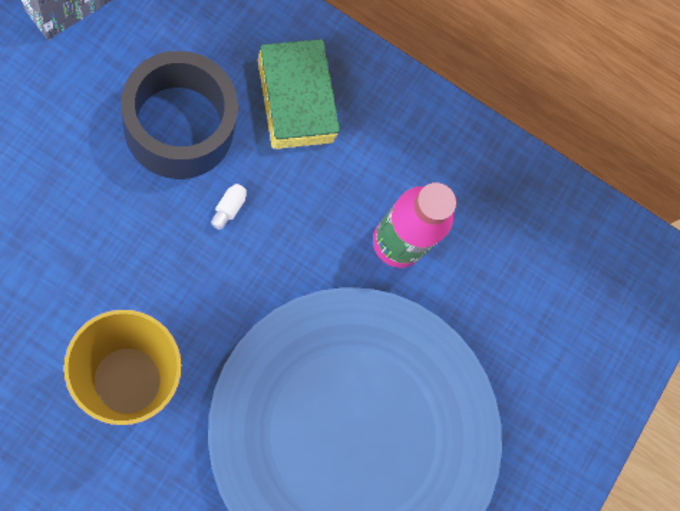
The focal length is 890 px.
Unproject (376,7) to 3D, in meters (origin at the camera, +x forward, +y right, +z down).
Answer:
(1.076, 0.041, -0.289)

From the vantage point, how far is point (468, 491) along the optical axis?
751mm

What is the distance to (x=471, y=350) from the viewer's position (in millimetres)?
779

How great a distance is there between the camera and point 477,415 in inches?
30.28

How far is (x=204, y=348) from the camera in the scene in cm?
75.3

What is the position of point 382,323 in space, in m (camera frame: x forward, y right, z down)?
(0.777, 0.036, 0.059)

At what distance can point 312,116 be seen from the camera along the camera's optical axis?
0.80 metres

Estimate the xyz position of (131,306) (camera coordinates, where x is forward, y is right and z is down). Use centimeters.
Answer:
(75.0, -17.9, 4.3)

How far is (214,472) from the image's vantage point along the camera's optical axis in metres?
0.71

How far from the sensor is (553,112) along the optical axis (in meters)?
1.07

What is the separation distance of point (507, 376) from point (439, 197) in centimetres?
19.1

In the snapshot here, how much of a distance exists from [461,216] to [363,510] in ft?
0.92

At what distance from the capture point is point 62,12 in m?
0.78

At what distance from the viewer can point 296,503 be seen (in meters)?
0.73

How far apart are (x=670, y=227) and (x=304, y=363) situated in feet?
1.22
